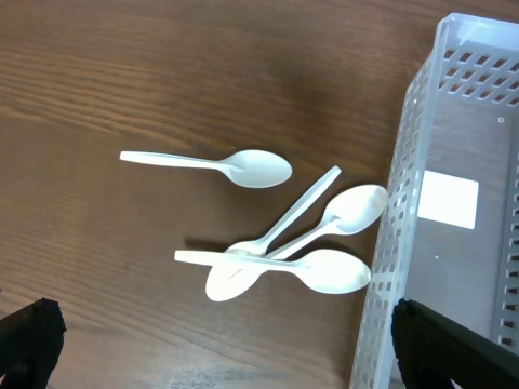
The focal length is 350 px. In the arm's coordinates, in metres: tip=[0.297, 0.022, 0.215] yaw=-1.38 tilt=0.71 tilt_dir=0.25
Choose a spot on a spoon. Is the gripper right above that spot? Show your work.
Spoon: pixel (255, 168)
Where the gripper would land: (234, 297)
Offset right in the picture ≈ 0.020 m
Offset up in the picture ≈ 0.117 m
Picture right, in the arm's axes = (cos(yaw), sin(yaw)) = (cos(-1.38), sin(-1.38)) = (0.190, -0.982)
Picture up, in the arm's axes = (-sin(yaw), cos(yaw)) = (0.982, 0.190)
Move = offset right × picture right + offset up × picture up = 0.020 × (0.190, -0.982) + 0.117 × (0.982, 0.190) = (0.119, 0.003) m
Goal = tip + move = (0.297, 0.022) + (0.119, 0.003) = (0.416, 0.025) m
Length of the move = √(0.119² + 0.003²) = 0.119 m
Lined up (within 0.02 m)? 0.119 ≥ 0.02, so no
